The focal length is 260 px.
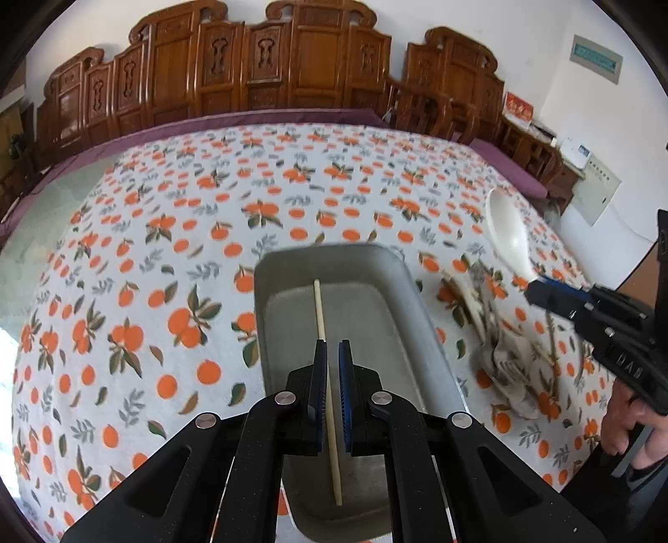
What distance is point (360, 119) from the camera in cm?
95.4

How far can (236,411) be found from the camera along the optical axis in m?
0.170

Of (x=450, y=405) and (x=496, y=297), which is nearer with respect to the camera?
(x=450, y=405)

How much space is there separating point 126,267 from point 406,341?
0.318 meters

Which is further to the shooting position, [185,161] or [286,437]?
[185,161]

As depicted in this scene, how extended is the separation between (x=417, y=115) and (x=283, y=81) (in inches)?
24.94

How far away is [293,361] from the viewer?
0.199 metres

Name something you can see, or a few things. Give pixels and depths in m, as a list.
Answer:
- grey metal tray (422, 334): 0.190 m

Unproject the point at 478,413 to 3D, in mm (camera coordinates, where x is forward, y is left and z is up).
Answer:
(187, -133, -119)

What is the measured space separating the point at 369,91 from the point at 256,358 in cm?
131.0

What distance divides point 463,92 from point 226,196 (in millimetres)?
1497

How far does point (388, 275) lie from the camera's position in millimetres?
231

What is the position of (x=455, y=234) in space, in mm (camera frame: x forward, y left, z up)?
(340, -178, 72)

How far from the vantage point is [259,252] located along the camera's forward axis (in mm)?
270

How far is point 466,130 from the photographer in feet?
2.280

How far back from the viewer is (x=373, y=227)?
31.9 cm

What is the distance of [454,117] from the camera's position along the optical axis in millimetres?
749

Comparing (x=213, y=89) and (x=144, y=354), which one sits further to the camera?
(x=213, y=89)
